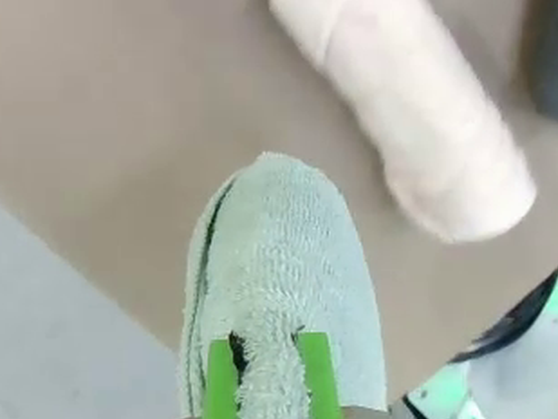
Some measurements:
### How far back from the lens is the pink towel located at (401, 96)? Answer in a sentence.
The pink towel located at (401, 96) sits 370 millimeters from the camera.

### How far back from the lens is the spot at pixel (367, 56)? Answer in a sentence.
The spot at pixel (367, 56) sits 361 millimeters from the camera.

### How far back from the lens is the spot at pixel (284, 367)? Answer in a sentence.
The spot at pixel (284, 367) sits 140 millimeters from the camera.

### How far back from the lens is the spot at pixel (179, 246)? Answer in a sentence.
The spot at pixel (179, 246) sits 470 millimeters from the camera.

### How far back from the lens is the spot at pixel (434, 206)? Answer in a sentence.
The spot at pixel (434, 206) sits 411 millimeters from the camera.

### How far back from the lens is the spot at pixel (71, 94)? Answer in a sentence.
The spot at pixel (71, 94) sits 421 millimeters from the camera.

